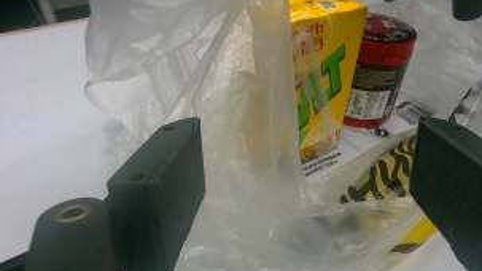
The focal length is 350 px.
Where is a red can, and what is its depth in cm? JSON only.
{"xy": [390, 35], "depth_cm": 25.0}
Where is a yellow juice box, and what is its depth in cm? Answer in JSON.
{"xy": [326, 15], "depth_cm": 18.5}
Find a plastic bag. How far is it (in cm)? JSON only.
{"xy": [242, 252], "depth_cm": 17.5}
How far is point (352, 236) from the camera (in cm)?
16.7
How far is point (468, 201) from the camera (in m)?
0.082
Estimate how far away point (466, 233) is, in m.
0.083
